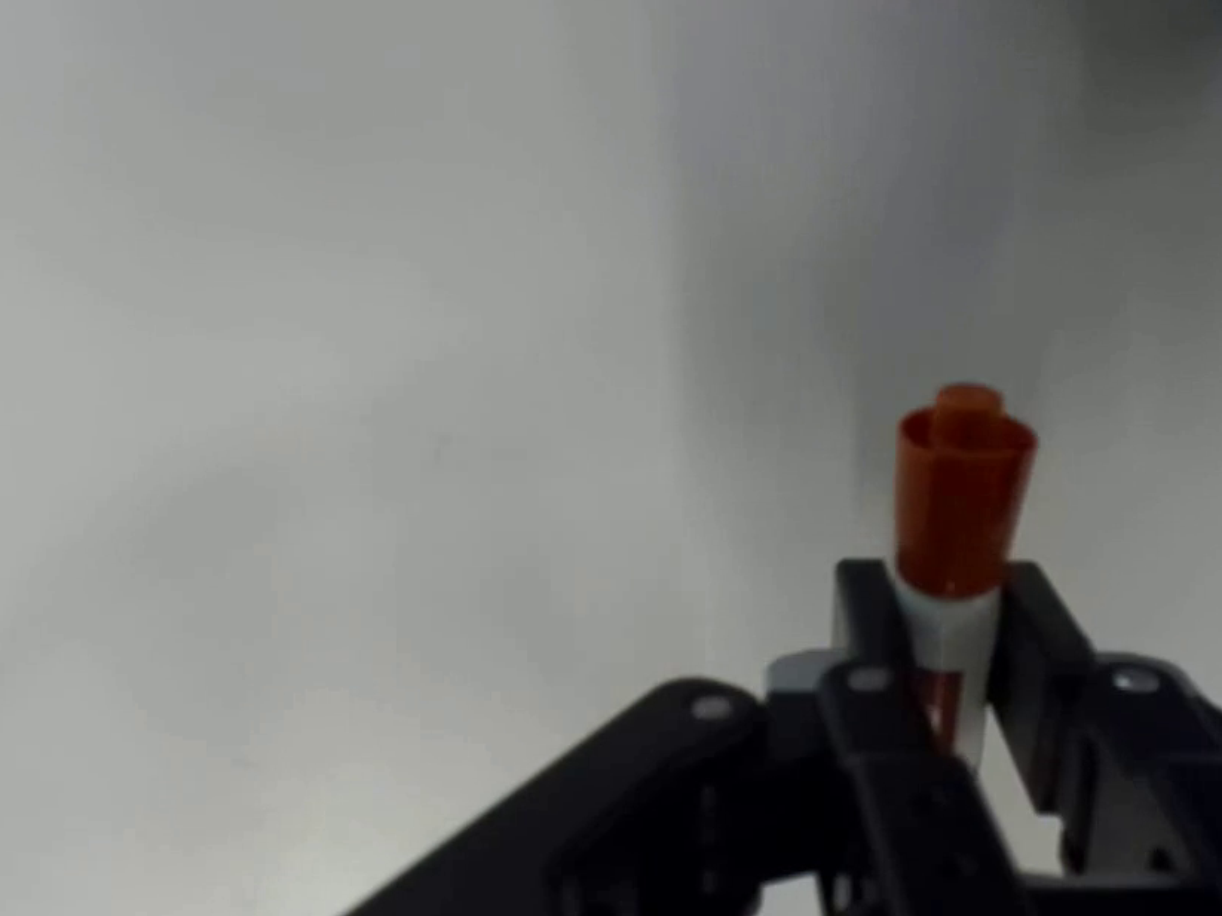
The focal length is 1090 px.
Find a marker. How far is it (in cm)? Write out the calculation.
Pixel: (962, 458)
Endpoints: (893, 560), (1002, 580)
Span in the image = sqrt((1002 - 893)^2 + (580 - 560)^2) = 111 px
True span: about 1.6 cm
Depth = focal length * true span / span in the image = 1090 * 1.6 / 111 = 15.7 cm
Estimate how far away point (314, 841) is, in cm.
19.8
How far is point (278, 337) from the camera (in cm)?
19.0
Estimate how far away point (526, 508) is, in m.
0.197
